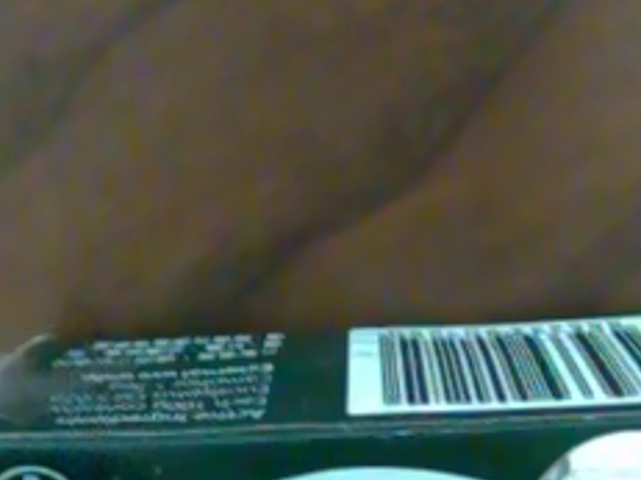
Now find how far the spot at [312, 70] is from the spot at [536, 26].
[1] 1 centimetre [2] 2 centimetres
Answer:
2
Estimate the camera's range to the spot at [517, 264].
[1] 9 centimetres [2] 18 centimetres
Answer:
1
Range to the spot at [131, 101]?
[1] 5 centimetres [2] 1 centimetre [3] 3 centimetres [4] 9 centimetres
Answer:
4
need distance the spot at [309, 295] to the spot at [517, 264]
[1] 2 centimetres [2] 4 centimetres
Answer:
1
